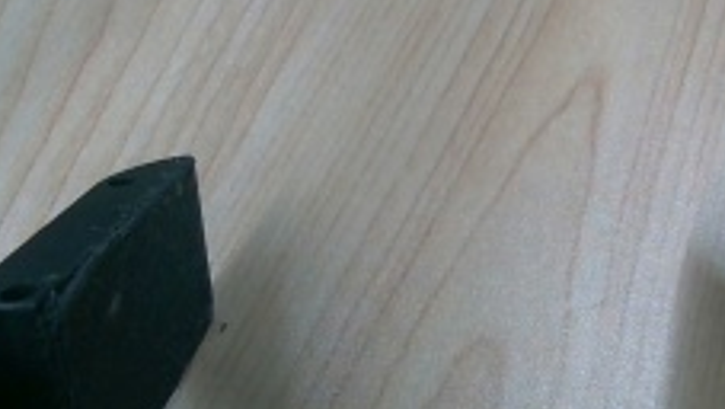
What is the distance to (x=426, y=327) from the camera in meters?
0.10

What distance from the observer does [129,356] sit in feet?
0.22

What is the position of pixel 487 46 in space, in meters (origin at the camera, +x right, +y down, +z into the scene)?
(0.022, -0.027, 0.118)

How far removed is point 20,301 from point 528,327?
6.5cm

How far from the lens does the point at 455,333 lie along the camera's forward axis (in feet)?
0.32

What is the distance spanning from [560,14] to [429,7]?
0.075 ft

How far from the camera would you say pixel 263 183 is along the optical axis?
111 millimetres

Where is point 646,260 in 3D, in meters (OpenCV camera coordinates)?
(0.043, 0.008, 0.100)

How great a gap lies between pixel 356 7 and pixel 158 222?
64 millimetres

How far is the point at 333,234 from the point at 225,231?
0.65 inches

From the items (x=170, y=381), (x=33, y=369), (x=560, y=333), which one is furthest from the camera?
(x=560, y=333)

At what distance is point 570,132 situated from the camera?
0.11 m

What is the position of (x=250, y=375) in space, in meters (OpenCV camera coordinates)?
(-0.015, 0.024, 0.098)

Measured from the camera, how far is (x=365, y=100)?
0.378ft

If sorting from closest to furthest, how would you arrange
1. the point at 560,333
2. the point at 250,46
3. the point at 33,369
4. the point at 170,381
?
the point at 33,369, the point at 170,381, the point at 560,333, the point at 250,46

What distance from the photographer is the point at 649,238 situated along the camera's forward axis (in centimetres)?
10.1

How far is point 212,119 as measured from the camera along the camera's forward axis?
116 mm

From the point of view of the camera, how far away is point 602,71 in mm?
114

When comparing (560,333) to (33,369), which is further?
(560,333)

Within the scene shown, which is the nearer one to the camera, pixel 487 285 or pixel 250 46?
pixel 487 285

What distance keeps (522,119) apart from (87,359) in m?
0.08
